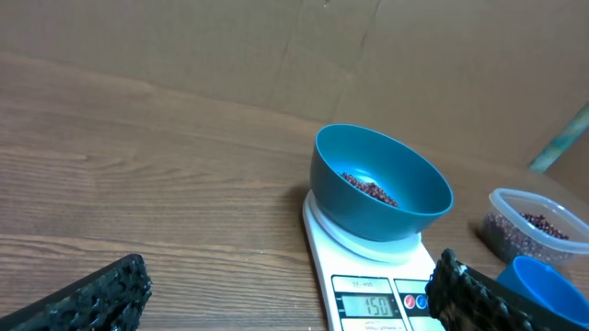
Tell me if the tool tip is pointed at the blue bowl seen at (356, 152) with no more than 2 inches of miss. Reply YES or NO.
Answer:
NO
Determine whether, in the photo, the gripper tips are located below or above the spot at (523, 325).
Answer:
above
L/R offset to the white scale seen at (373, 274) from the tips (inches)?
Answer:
right by 3.2 inches
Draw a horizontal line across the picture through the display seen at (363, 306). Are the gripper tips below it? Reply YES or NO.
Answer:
NO
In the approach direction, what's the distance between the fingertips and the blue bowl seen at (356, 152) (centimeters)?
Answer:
31.4 centimeters
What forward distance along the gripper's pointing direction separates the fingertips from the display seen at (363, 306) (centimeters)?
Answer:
12.1 centimeters
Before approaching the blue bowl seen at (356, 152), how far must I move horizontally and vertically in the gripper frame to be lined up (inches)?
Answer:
right by 3.3 inches, down by 3.7 inches
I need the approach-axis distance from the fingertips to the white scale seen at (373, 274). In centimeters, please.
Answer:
15.8 centimeters
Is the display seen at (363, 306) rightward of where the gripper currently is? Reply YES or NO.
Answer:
YES
